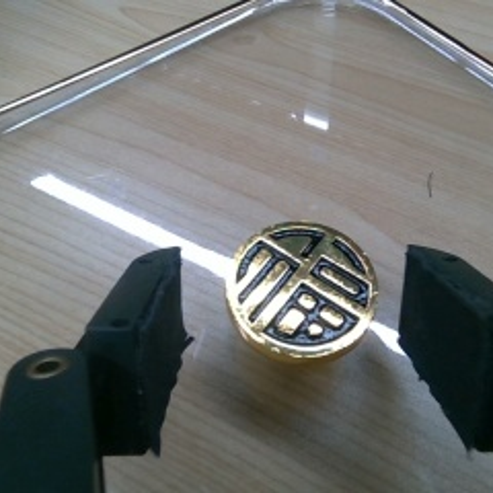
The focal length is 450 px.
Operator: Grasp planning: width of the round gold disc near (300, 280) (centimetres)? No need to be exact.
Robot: Something like 3 cm.
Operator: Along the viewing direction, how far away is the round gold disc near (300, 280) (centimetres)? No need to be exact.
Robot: Around 10 cm.
